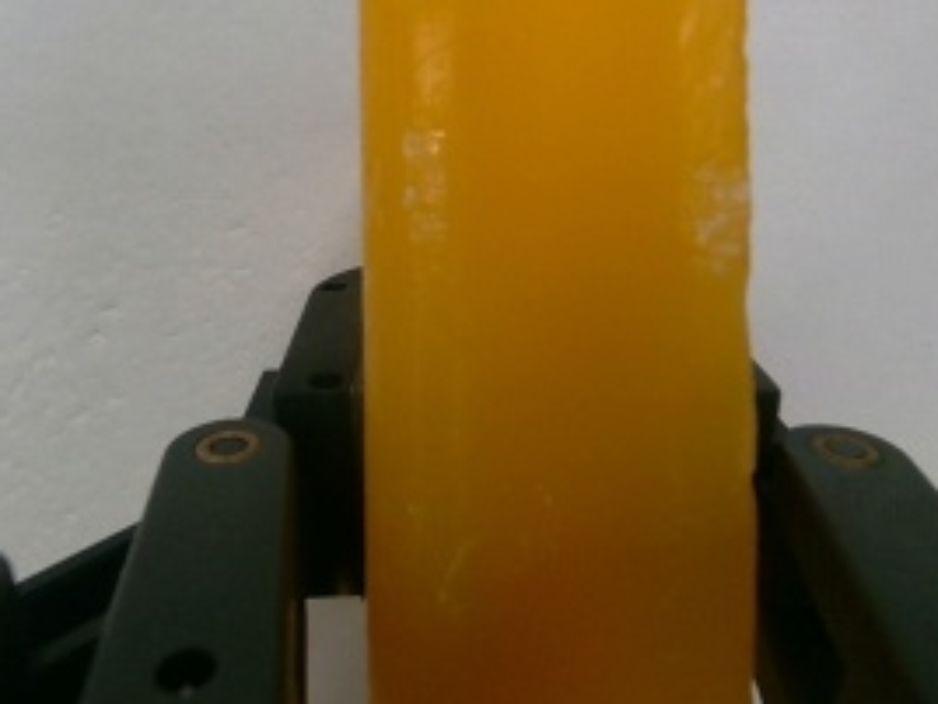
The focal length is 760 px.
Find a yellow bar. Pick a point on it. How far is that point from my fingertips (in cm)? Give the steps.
Where the fingertips would meet: at (478, 317), depth ≈ 10.8 cm
Yellow bar: at (554, 145), depth ≈ 7.0 cm
Ahead = object depth − fingertip depth = 7.0 − 10.8 = -3.8 cm
Right of the fingertips ≈ 0.5 cm
Down from the fingertips ≈ -1.4 cm
Total distance = √(ahead² + right² + down²) = √((-3.8)² + 0.5² + (-1.4)²) = 4.1 cm
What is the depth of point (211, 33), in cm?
12.0
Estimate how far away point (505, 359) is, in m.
0.070
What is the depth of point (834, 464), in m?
0.073
